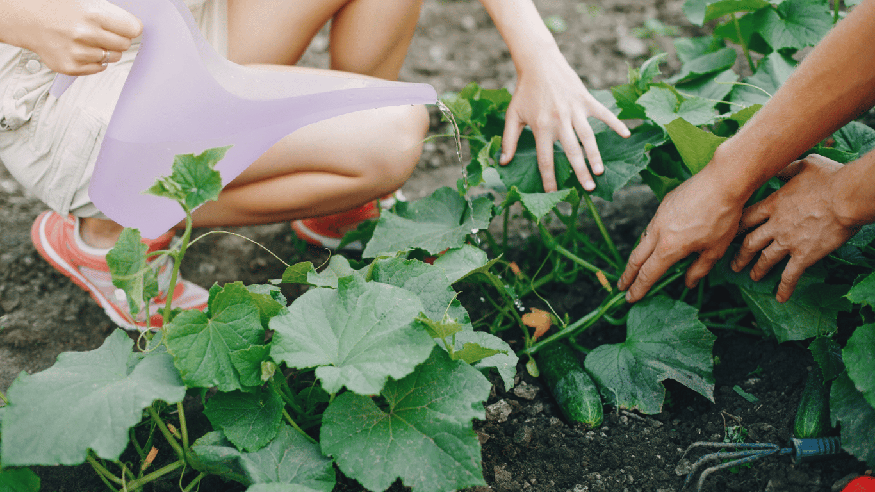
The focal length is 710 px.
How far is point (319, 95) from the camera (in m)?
0.71
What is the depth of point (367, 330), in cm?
64.7
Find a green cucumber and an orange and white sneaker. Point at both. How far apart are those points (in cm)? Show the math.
Green cucumber: pixel (571, 384), depth ≈ 77.9 cm
Orange and white sneaker: pixel (99, 277), depth ≈ 92.1 cm
Gap in the image plane ≈ 59.9 cm
Depth gap = 92.1 - 77.9 = 14.2 cm
Distance = sqrt(gap in the image plane^2 + depth gap^2) = sqrt(59.9^2 + 14.2^2) = 61.6 cm
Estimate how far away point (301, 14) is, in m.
0.93
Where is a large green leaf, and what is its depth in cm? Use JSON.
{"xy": [353, 336], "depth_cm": 64.8}
